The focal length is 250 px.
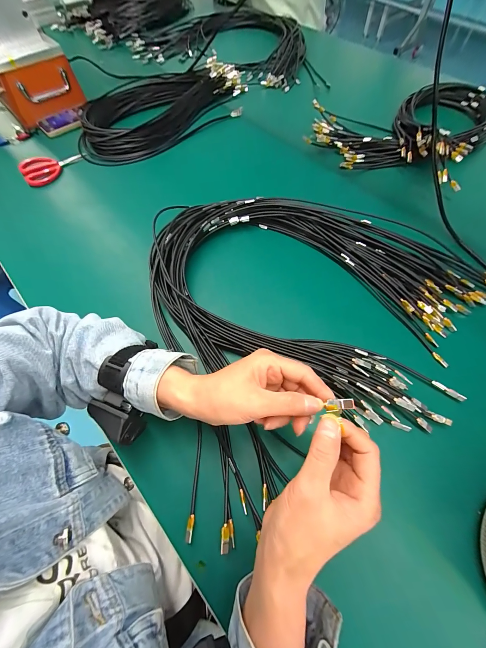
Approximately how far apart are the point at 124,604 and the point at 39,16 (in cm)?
116.6

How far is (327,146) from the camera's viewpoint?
1.945 ft

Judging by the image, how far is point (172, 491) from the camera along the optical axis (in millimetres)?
293

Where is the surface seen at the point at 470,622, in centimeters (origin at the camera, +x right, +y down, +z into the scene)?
(21.5, 28.2, 20.8)

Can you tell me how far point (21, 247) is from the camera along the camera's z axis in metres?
0.742

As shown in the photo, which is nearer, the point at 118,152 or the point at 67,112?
the point at 118,152

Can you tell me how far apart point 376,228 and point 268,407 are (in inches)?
14.51

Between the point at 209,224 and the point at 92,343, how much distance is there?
0.278 m

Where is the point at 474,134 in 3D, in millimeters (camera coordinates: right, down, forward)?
(508, -407, 531)

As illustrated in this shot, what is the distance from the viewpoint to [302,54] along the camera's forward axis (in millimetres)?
833

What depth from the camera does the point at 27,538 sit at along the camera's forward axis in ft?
0.600

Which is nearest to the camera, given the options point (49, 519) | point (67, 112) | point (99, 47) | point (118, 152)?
point (49, 519)

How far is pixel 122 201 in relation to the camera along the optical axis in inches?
26.69

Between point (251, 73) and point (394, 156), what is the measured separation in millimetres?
543

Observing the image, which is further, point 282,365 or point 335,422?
point 282,365

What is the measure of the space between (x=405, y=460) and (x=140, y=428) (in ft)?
1.015

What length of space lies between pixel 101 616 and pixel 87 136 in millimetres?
814

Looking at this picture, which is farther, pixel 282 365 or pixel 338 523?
pixel 282 365

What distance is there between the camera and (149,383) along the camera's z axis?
23.7 cm

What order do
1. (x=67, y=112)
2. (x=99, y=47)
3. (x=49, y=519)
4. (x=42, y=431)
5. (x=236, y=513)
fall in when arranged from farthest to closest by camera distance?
(x=99, y=47)
(x=67, y=112)
(x=236, y=513)
(x=42, y=431)
(x=49, y=519)

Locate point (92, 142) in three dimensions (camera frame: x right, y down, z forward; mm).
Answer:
(-337, -410, 613)

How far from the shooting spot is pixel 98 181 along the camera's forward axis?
2.102 feet

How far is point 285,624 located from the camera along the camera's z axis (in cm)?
15.6
